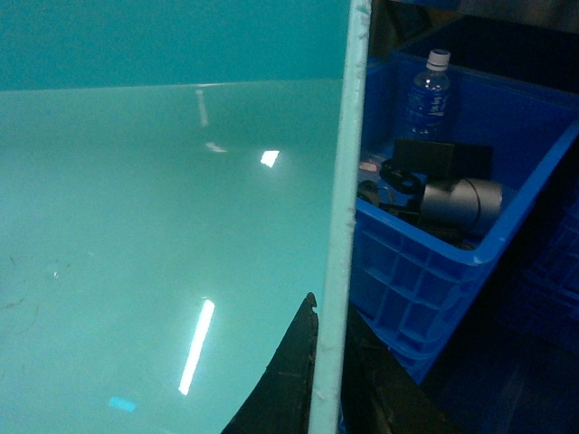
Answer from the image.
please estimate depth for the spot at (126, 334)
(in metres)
Approx. 0.158 m
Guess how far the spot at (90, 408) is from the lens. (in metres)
Approx. 0.149 m
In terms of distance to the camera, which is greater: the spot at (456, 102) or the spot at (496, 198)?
The spot at (456, 102)
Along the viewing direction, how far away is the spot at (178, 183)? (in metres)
Approx. 0.176 m
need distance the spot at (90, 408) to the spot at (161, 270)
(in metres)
Approx. 0.062 m
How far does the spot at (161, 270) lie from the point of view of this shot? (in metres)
Approx. 0.165 m
